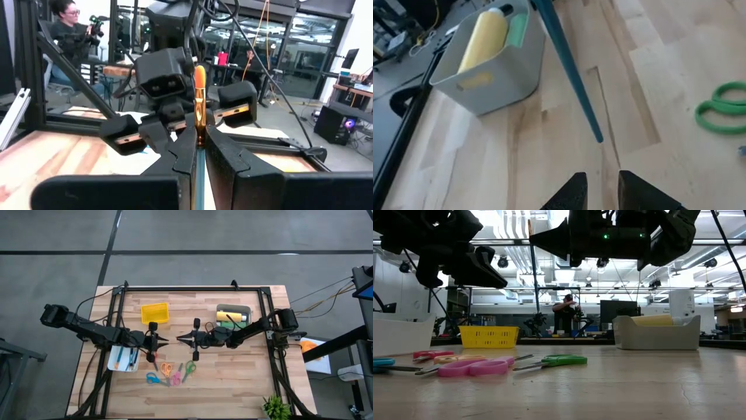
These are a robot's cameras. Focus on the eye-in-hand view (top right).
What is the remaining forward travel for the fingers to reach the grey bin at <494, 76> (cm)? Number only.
26.9

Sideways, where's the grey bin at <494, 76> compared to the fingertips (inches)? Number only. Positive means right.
-4.7

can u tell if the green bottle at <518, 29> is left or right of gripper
left

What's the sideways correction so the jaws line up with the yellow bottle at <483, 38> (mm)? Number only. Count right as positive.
-148

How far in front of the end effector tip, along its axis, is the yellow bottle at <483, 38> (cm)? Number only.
33.1

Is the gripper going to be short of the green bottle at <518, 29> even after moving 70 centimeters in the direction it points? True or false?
false

